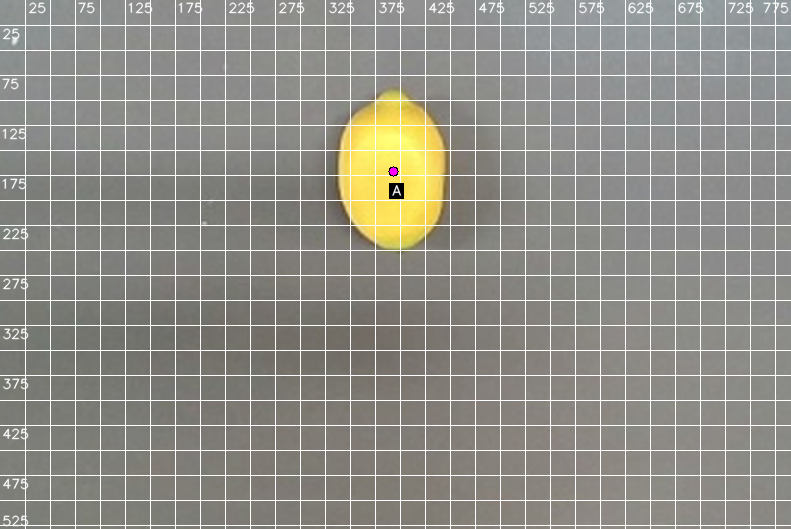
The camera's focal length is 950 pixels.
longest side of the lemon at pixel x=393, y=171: 8.9 cm
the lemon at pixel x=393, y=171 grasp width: 6.1 cm
